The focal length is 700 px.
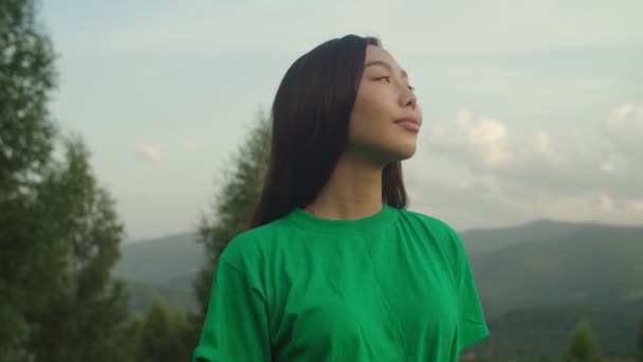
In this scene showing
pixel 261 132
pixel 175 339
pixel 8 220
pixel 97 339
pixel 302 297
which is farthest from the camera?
pixel 175 339

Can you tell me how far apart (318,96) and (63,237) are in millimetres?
21556

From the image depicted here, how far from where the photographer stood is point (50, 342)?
26.1 m

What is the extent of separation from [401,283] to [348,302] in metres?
0.24

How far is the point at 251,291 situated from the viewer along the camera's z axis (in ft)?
7.67

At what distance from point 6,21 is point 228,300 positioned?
1658cm

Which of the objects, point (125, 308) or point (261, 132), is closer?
point (261, 132)

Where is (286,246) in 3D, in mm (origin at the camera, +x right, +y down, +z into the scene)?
(-125, 229, 2469)

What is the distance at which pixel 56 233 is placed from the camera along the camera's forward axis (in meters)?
18.0

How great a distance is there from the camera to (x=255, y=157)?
21094 mm

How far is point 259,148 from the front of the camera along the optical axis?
21.2 meters

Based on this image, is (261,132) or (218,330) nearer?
(218,330)

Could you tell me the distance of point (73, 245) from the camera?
26109 millimetres

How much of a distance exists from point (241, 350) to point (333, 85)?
3.26 ft

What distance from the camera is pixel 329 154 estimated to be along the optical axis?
8.54 ft

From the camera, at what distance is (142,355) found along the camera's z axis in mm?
42281

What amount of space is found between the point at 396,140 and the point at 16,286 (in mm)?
16486

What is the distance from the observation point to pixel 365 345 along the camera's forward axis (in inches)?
89.3

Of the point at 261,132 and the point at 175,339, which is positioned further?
the point at 175,339

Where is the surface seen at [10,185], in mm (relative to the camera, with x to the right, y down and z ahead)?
(-7375, 113, 16609)

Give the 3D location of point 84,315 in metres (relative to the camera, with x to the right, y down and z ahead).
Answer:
(-8.94, 5.08, 26.42)

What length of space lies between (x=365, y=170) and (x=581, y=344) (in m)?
44.1

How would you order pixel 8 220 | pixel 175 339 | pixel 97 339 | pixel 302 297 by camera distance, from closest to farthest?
pixel 302 297 < pixel 8 220 < pixel 97 339 < pixel 175 339
